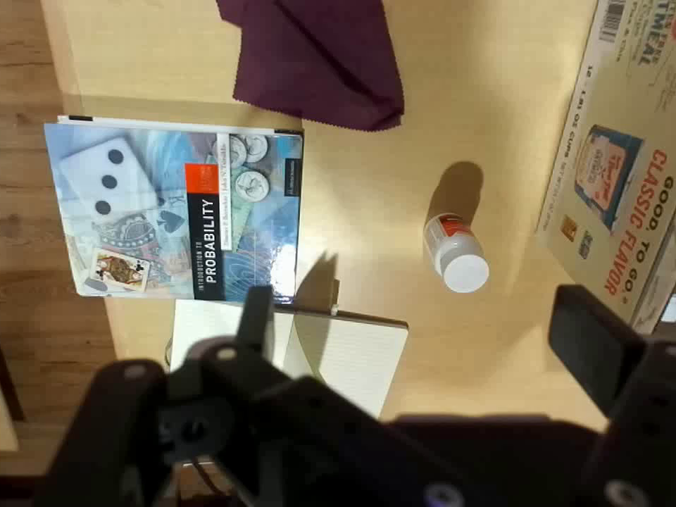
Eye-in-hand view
Identify the one closer to the camera: the point at 363,241 or the point at 214,397.
point at 214,397

Identify the one closer to the camera: the point at 290,174 or the point at 103,341.
point at 290,174

Identify the one closer to the camera: the point at 39,232 or the point at 134,266.
point at 134,266

Does the gap between the lens and the point at 498,109 exceed 1000 millimetres? Yes or no?
No

